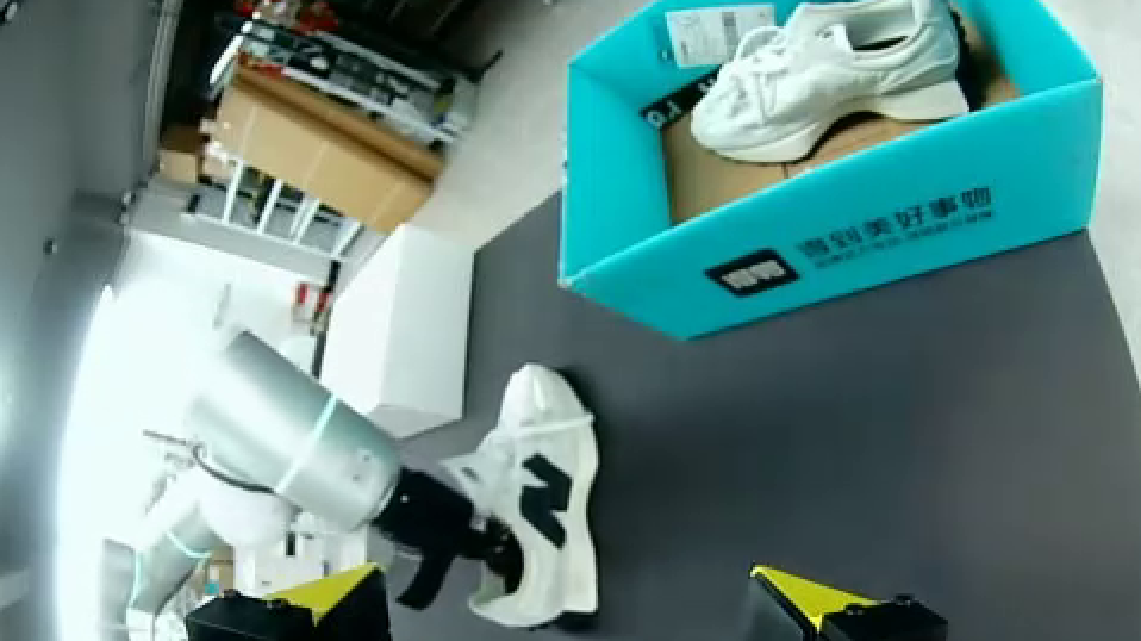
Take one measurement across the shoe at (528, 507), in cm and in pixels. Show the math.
True size: about 26.3 cm
Endpoints: (508, 383), (547, 620)
Size in pixels = sqrt((547 - 508)^2 + (620 - 383)^2) = 240 px
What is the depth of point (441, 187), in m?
3.179
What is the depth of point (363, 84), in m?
2.750
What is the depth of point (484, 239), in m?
2.502
